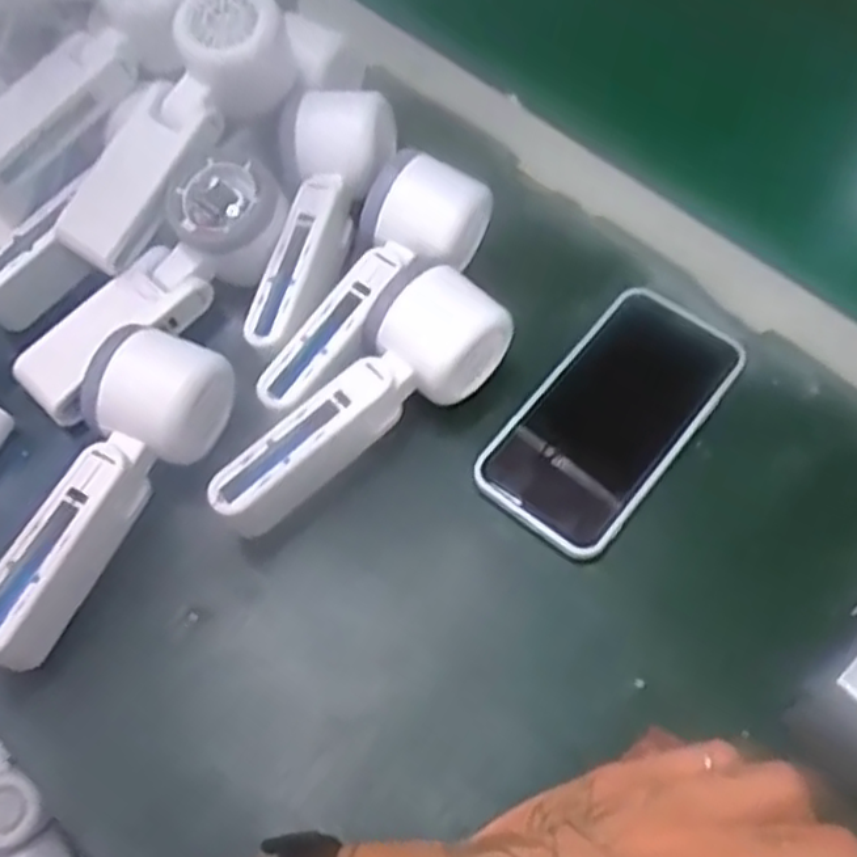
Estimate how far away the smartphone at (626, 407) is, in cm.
43.4
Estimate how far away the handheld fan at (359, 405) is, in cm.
40.9
